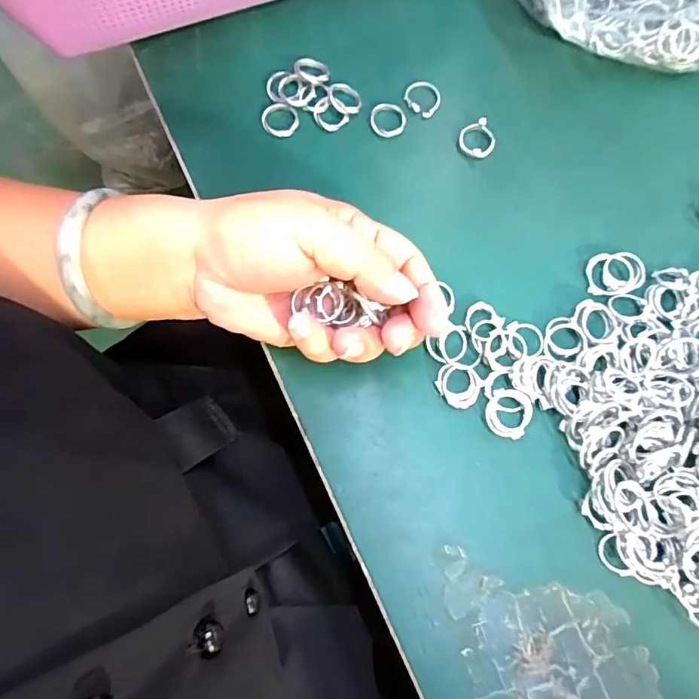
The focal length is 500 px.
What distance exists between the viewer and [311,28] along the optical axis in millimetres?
316

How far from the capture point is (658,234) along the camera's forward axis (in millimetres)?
290

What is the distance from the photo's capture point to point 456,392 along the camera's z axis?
26.0 centimetres

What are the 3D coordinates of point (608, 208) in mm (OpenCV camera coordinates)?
(152, -83, 295)

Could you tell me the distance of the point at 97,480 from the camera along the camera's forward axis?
0.537 feet

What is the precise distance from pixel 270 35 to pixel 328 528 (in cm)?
31.3

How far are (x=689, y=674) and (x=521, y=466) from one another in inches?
4.67

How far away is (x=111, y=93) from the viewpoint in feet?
2.728

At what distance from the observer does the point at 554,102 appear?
0.310 metres

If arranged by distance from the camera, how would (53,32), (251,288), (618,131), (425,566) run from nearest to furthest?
(251,288) → (425,566) → (53,32) → (618,131)

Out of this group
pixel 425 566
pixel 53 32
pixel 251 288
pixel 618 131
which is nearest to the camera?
pixel 251 288

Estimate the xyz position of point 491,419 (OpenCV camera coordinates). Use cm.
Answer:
(7.3, 3.6, 25.7)

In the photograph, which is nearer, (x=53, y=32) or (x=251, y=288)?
(x=251, y=288)

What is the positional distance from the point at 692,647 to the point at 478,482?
12.2 cm

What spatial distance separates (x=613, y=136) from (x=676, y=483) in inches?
8.06

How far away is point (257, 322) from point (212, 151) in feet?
0.402

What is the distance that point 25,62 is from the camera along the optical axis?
0.771 m

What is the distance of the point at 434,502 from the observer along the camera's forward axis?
24.9 centimetres

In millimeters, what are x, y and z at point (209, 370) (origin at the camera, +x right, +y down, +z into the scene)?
(-101, 16, 365)

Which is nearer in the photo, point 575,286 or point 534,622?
point 534,622

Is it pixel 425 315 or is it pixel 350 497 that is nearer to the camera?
pixel 425 315

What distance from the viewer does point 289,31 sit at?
31.6 cm

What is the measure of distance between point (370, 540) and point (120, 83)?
86.2 centimetres
